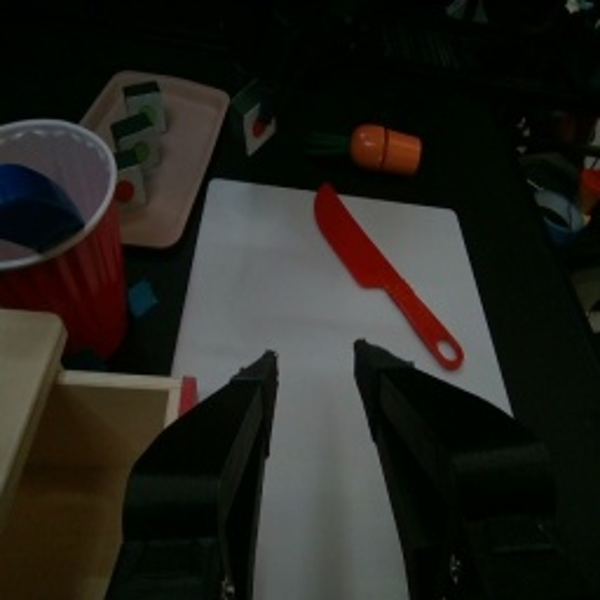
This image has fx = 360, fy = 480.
In the actual world, pixel <333, 413> is how far from pixel <101, 87>?
Answer: Around 39.9cm.
Check if pixel <111, 357> is closer to camera than pixel <242, 73>. Return a boolean.
Answer: True
What's the depth of pixel <561, 507> in this frame?
Answer: 24.6cm, roughly.
Estimate the camera's range to pixel <333, 413>.
Answer: I'd say 26.1cm.
what is distance of pixel <275, 446> to the camera
Answer: 24.5cm.
